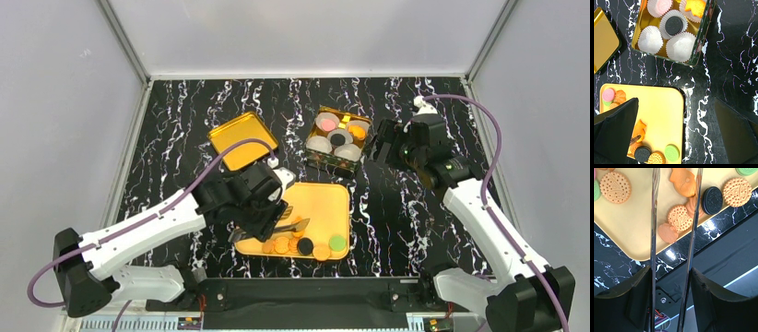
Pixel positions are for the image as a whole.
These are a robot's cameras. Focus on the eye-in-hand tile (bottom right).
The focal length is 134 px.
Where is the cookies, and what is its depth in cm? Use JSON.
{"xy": [615, 187], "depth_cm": 21.5}
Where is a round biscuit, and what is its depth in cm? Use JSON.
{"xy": [679, 217], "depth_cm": 24.5}
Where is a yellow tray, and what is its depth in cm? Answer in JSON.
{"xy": [631, 233], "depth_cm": 26.1}
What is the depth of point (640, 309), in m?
0.10
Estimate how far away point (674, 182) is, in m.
0.22
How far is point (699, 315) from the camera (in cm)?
10.0
